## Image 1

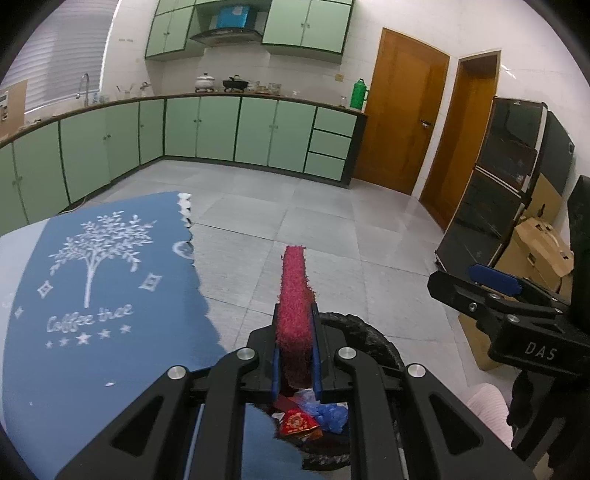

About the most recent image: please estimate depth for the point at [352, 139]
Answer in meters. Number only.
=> 1.85
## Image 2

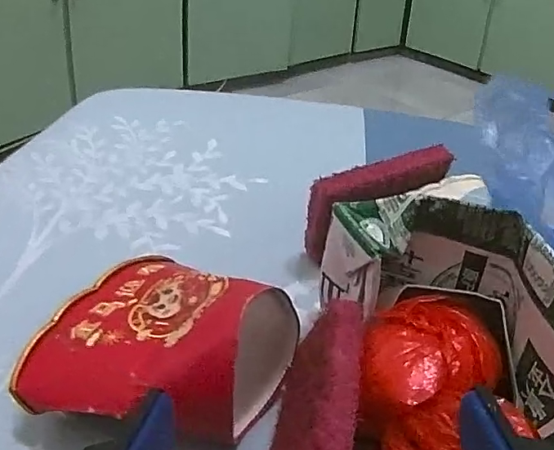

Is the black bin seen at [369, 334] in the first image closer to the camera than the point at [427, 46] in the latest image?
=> Yes.
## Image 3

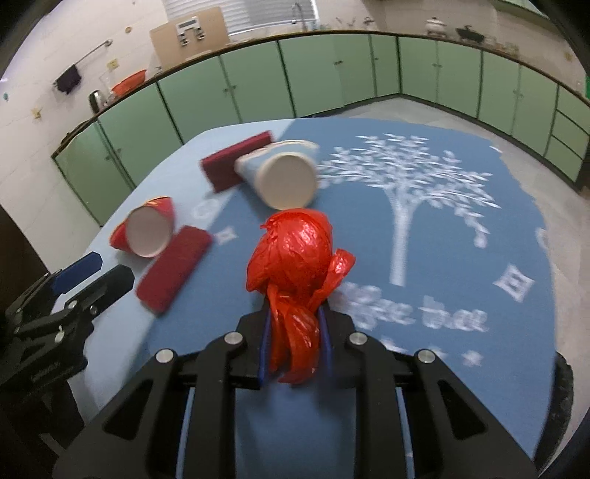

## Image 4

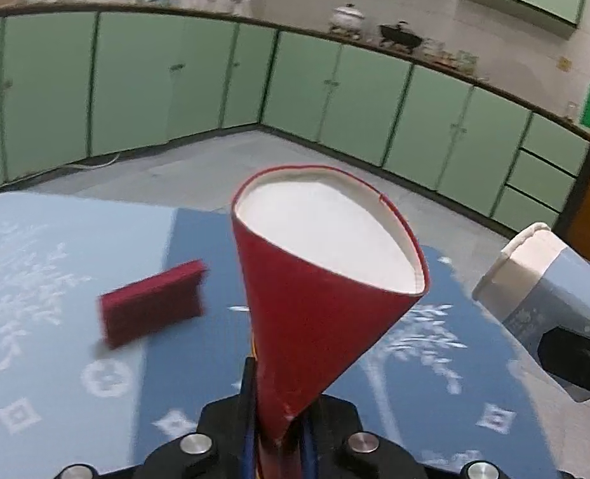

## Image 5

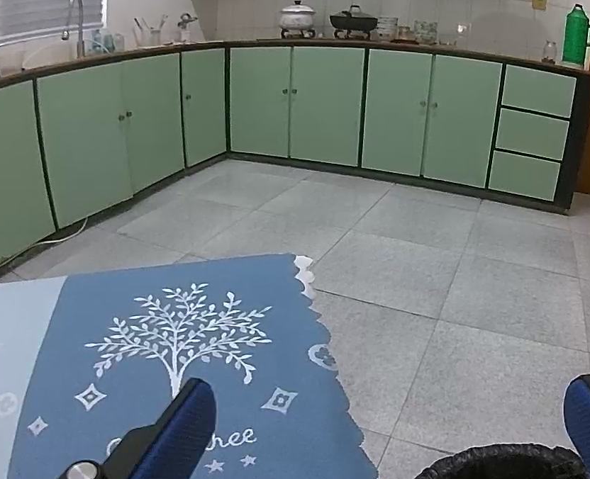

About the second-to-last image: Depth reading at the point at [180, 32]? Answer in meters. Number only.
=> 1.67
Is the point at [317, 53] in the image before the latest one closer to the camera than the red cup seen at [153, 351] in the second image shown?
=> No.
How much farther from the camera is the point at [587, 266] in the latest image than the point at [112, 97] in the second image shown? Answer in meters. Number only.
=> 1.07
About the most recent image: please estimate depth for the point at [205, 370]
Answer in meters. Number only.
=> 0.40
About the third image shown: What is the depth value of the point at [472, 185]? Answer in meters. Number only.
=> 0.17
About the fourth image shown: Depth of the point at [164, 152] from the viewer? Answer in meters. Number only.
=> 1.97
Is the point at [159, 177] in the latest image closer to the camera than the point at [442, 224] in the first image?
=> No.
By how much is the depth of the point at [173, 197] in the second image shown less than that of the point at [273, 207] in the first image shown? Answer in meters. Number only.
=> 1.26
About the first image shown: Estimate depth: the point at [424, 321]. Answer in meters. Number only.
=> 0.91
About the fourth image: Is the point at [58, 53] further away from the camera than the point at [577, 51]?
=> No.
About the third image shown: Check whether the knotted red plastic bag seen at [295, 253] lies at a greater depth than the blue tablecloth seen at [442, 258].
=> No.
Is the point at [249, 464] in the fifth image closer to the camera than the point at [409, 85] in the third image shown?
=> Yes.
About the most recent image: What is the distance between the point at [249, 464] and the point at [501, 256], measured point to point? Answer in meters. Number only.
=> 1.55
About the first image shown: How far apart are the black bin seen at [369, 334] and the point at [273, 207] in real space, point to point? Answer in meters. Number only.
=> 1.22
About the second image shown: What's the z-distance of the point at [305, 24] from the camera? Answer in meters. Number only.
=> 1.99
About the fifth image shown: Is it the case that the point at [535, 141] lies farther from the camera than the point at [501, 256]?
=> Yes.
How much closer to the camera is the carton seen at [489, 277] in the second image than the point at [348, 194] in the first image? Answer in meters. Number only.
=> 1.87
